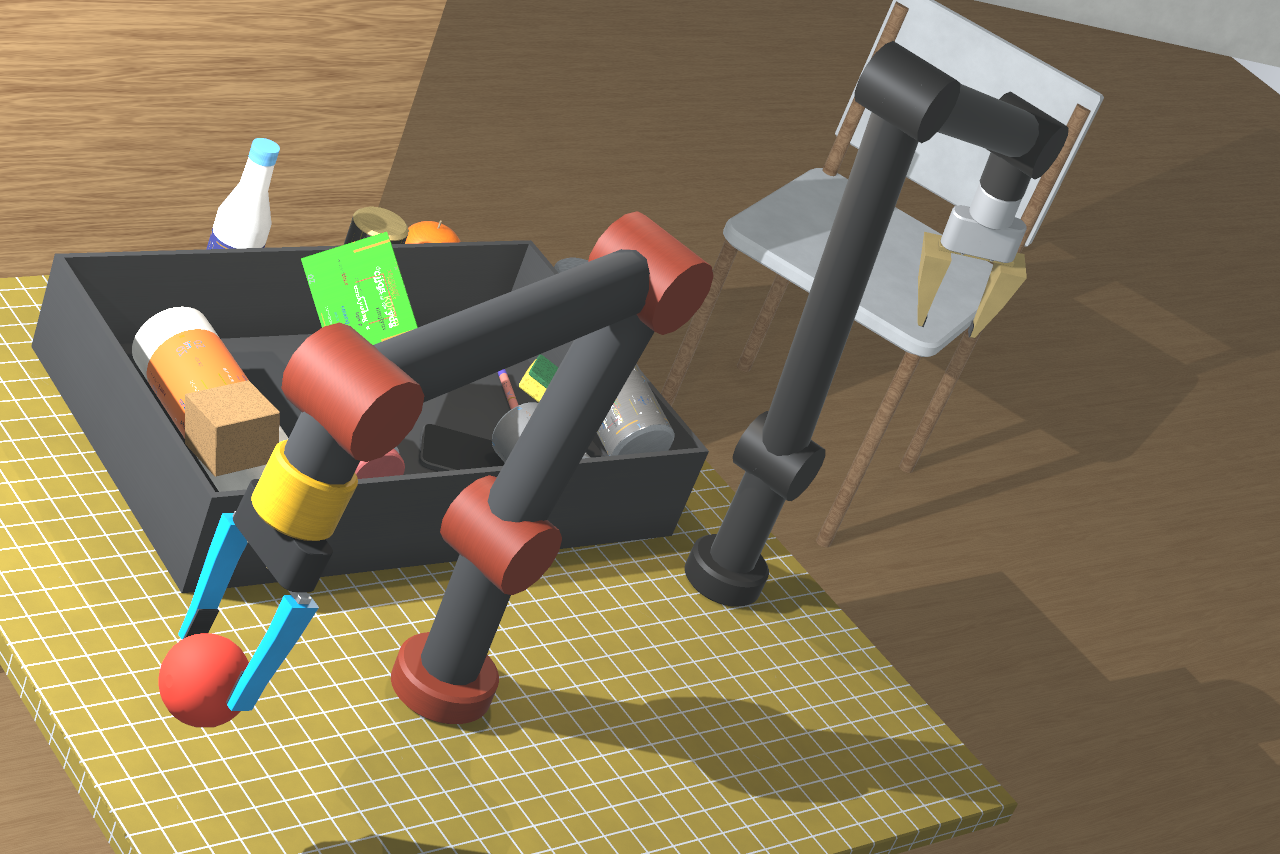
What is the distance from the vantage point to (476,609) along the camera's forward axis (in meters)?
2.389

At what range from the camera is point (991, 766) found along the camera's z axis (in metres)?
4.249

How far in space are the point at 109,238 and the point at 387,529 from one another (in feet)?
2.809

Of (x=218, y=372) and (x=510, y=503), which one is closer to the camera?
(x=510, y=503)

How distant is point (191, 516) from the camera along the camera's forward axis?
244.0cm

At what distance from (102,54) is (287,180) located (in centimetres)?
37.0

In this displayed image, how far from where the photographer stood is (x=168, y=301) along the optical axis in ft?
9.054

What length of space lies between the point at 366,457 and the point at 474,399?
0.891m

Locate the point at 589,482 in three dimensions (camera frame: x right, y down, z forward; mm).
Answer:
(-53, 58, 2690)

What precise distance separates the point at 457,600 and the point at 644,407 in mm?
425

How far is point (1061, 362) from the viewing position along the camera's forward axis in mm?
5508

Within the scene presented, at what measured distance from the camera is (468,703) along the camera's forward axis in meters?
2.431

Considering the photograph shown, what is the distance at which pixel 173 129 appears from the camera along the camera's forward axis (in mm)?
3178

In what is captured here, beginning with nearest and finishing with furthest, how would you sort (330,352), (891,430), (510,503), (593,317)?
1. (330,352)
2. (593,317)
3. (510,503)
4. (891,430)

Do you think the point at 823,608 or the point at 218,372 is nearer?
the point at 218,372

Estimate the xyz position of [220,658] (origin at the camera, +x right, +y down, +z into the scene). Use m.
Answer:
(-0.347, 0.191, 2.112)

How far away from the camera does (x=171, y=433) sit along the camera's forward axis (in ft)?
8.084

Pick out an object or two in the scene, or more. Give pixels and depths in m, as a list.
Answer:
- box [231,427]: 2.466 m
